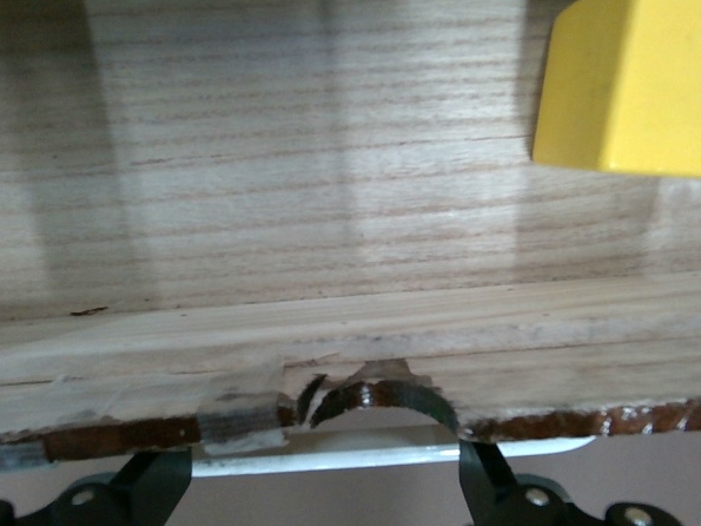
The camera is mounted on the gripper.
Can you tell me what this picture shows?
It shows a close view of a pale, grainy wooden surface with a worn front edge, a yellow block at the upper right, and black gripper fingers along the bottom.
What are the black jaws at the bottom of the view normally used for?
They are used for gripping and picking up objects.
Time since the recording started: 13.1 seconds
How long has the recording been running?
It has been running for 13.1 seconds.
Check whether the spot at pixel column 654, row 206 lies at a greater depth than the spot at pixel column 451, row 485. Yes or no?
no
Does the camera see the point seen at column 385, row 457 from a shorter distance than the yellow block seen at column 636, row 81? Yes or no?
no
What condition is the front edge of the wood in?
Worn and patched with tape
Estimate the camera's range to the spot at pixel column 171, row 51. I need it in cm. No need to be exact.
about 16 cm
